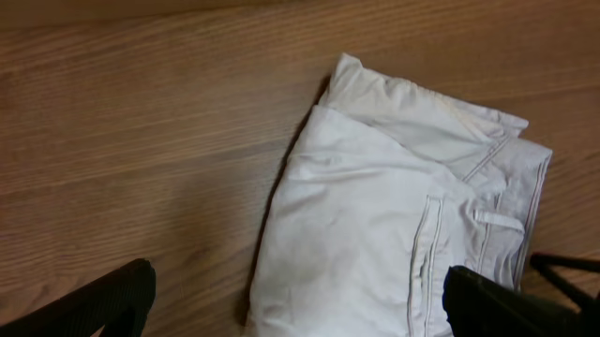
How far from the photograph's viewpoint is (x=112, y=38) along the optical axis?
32.0 cm

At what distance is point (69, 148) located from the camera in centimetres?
29.8

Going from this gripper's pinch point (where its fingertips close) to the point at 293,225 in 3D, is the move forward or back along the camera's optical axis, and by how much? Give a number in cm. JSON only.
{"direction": "forward", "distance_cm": 20.8}

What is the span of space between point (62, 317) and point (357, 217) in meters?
0.275

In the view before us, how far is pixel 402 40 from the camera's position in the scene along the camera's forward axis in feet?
1.242

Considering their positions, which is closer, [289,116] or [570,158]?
[289,116]

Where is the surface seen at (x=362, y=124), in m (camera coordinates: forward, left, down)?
(0.322, -0.064, -0.047)

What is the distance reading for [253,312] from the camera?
289mm

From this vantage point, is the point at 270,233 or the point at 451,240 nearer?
the point at 270,233

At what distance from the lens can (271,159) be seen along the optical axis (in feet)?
1.084

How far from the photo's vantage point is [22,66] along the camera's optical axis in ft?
0.988

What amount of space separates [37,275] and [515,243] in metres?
0.506

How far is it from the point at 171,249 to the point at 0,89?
8.99 inches

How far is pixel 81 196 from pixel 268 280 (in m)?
0.200

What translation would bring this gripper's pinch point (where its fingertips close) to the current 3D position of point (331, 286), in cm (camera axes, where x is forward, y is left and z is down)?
(20.2, -3.0, 8.1)

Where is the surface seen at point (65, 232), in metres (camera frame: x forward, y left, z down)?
(0.287, 0.226, 0.060)

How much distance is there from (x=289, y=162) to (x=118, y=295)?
9.59 inches

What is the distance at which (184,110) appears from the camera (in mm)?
322

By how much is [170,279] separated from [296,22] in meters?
0.313

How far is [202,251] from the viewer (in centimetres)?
30.5

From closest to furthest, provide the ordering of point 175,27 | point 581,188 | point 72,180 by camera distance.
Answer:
point 72,180
point 175,27
point 581,188

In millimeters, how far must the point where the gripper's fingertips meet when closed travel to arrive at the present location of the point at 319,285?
217

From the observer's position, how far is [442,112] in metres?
0.347

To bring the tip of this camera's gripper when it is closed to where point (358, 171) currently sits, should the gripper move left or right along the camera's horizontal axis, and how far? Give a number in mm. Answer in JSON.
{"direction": "right", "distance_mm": 60}

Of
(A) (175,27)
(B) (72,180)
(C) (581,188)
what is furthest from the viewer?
(C) (581,188)

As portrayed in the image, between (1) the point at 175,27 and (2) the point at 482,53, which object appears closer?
(1) the point at 175,27

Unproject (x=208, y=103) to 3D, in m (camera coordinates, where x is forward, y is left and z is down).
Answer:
(0.327, 0.100, -0.071)
